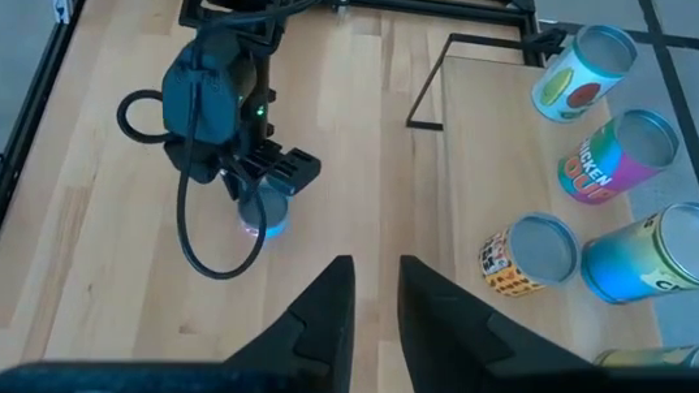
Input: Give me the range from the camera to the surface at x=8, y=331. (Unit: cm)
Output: 45.0
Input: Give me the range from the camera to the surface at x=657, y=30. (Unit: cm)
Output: 213.3
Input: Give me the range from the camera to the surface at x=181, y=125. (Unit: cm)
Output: 34.8
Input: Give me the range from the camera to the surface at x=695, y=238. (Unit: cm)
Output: 33.9
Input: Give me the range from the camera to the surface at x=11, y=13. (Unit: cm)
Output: 158.9
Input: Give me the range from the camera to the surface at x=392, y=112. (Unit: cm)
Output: 64.3
